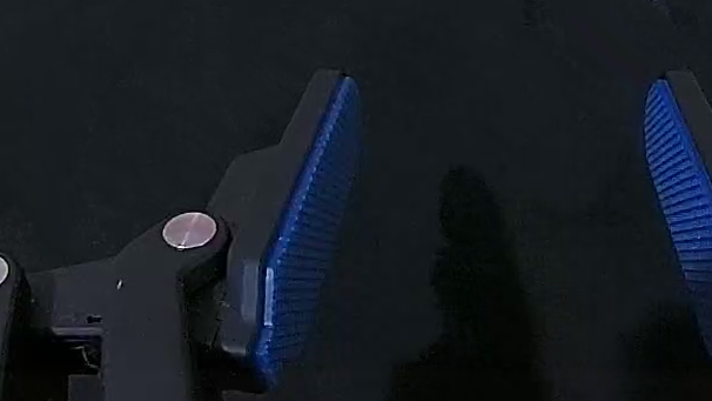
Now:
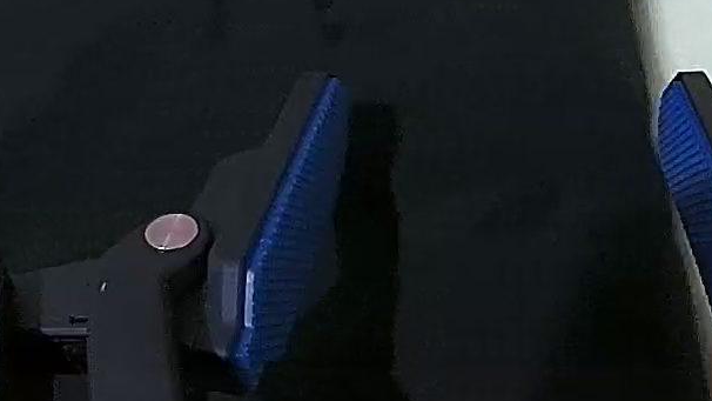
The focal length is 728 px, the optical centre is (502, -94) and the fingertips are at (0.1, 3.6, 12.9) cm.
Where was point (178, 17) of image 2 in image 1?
[477, 11]
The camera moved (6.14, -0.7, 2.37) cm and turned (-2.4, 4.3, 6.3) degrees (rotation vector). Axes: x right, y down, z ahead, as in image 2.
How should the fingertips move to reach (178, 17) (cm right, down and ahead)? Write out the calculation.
In image 1: (477, 11)
Lens distortion: too large to triangulate
Depth ≈ 16.8 cm
Right of the camera ≈ -8.1 cm
Down from the camera ≈ 2.8 cm
Offset = (right, down, depth) - fingertips = (-8.1, 2.8, 16.8) - (0.1, 3.6, 12.9) = (-8.2, -0.8, 3.9) cm
Between the fingers? no
